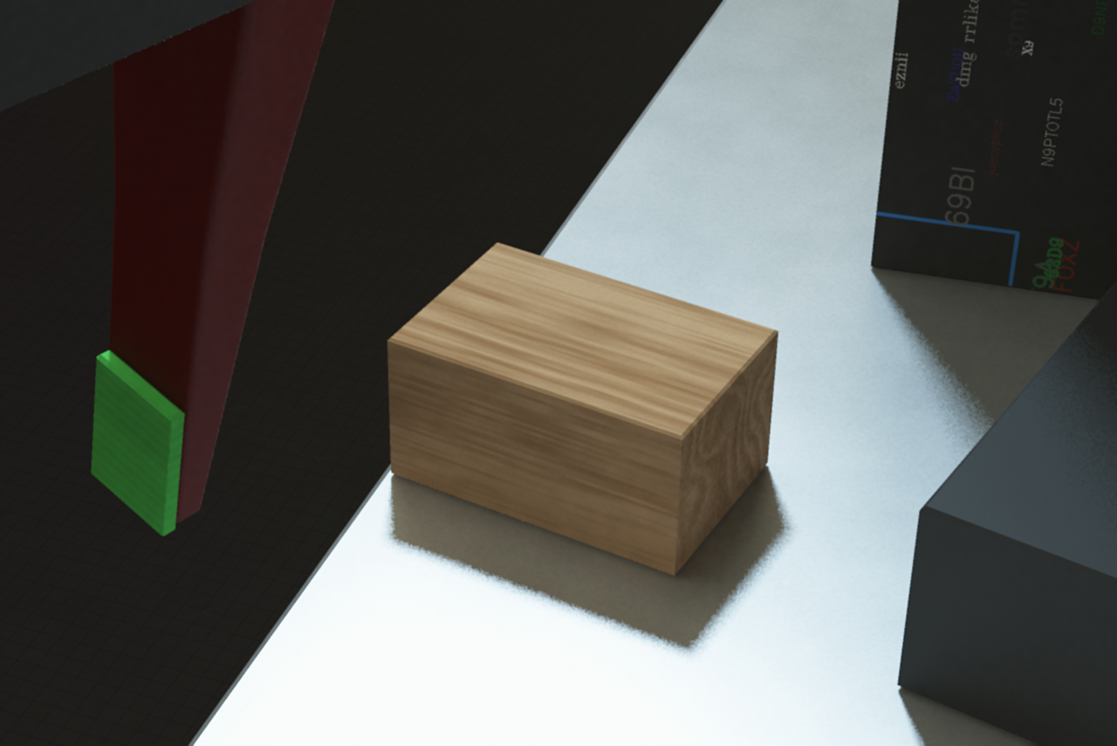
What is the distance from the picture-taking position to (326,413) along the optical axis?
1.81 meters

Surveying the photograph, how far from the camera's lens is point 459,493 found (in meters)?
0.47

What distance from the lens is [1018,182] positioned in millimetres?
515

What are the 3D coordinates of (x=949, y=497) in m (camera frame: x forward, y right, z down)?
(0.403, 0.064, 0.020)

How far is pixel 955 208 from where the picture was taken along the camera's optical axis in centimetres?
52.2

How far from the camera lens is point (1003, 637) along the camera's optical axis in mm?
405

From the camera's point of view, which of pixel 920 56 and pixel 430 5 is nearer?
pixel 920 56

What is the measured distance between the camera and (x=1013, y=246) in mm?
524

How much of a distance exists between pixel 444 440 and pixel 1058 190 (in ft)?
0.48

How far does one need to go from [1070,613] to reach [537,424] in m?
0.10

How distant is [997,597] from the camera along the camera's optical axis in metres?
0.40

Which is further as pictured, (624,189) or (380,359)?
(380,359)

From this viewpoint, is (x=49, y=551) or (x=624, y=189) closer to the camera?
(x=624, y=189)

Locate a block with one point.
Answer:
(582, 404)

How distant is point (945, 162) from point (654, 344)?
0.10 metres

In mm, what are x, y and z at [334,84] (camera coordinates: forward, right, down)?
(2227, -204, -262)

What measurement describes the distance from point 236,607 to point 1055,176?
3.848 feet

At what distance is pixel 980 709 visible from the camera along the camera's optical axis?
415 mm
